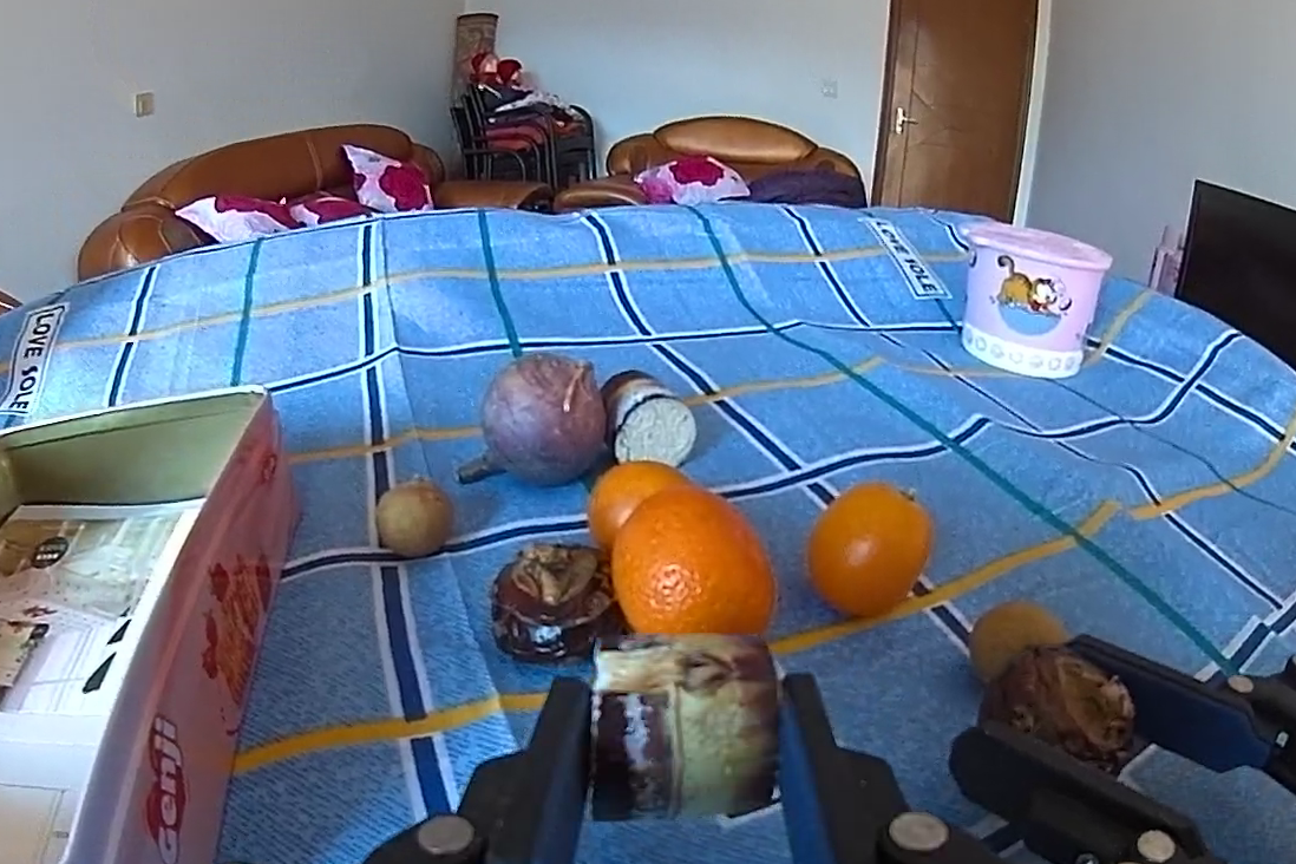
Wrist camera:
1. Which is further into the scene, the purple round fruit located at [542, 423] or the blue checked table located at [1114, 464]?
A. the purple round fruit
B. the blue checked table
B
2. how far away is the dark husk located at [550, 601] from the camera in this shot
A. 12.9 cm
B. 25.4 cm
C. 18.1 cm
C
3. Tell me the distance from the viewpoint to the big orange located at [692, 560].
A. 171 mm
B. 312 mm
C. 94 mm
A
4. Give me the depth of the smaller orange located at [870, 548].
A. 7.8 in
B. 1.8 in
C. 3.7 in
A
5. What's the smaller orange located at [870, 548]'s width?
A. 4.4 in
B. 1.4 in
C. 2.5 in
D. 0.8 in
B
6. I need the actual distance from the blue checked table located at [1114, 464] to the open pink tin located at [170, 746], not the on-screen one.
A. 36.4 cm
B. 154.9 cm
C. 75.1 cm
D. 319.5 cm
A
